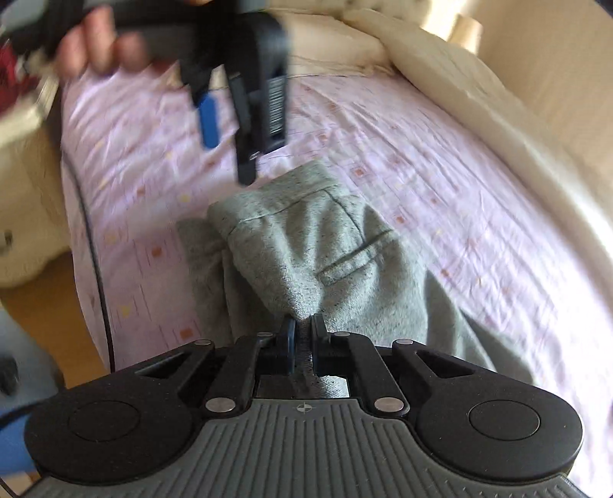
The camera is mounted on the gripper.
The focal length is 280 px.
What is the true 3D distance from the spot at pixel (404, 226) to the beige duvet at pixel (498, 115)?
About 66.0 cm.

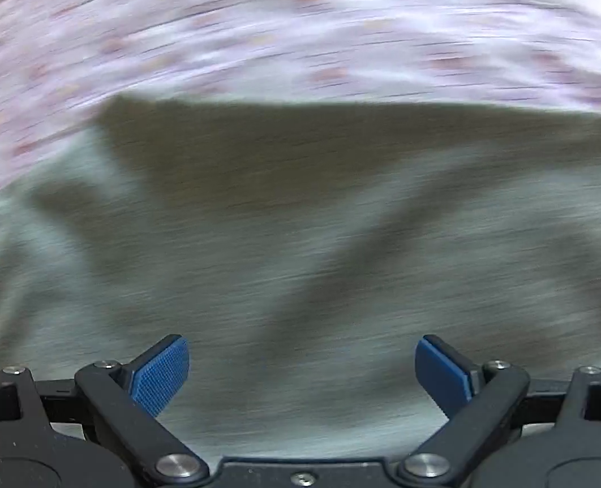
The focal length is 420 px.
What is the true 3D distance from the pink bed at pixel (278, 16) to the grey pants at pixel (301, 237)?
About 17.0 cm.

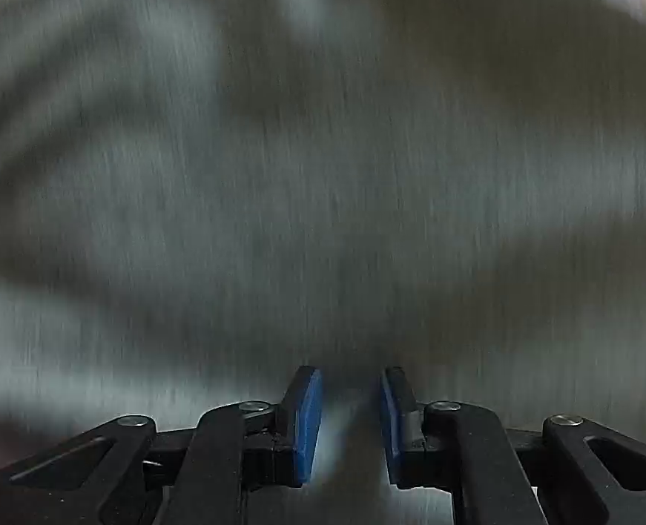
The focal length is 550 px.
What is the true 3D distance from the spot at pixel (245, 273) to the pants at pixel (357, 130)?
About 5.6 cm.

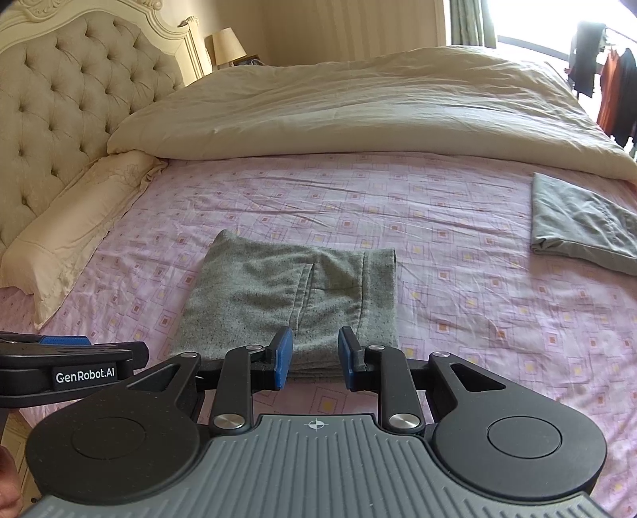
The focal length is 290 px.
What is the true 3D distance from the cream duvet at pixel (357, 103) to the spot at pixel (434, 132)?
About 26.7 cm.

